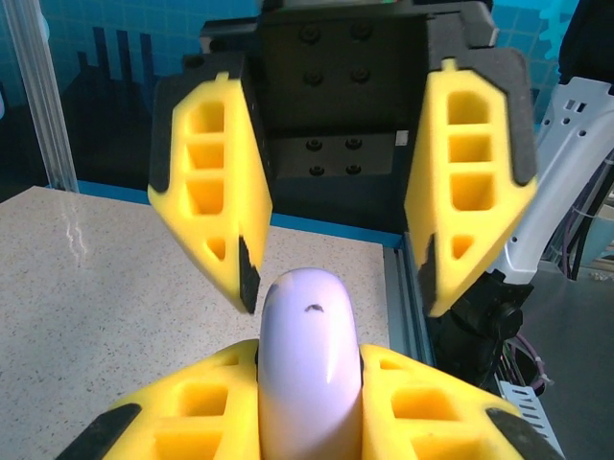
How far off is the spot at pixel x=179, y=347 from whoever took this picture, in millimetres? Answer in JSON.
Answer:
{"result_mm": 445}
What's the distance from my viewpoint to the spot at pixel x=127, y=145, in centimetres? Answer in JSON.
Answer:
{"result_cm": 75.3}
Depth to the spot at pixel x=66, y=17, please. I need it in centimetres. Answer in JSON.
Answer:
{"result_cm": 64.7}
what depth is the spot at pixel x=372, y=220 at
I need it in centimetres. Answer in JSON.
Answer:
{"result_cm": 75.3}
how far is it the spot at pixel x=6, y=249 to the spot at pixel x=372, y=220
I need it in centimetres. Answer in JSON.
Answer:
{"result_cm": 62.2}
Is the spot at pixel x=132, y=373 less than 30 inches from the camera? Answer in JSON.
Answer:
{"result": true}
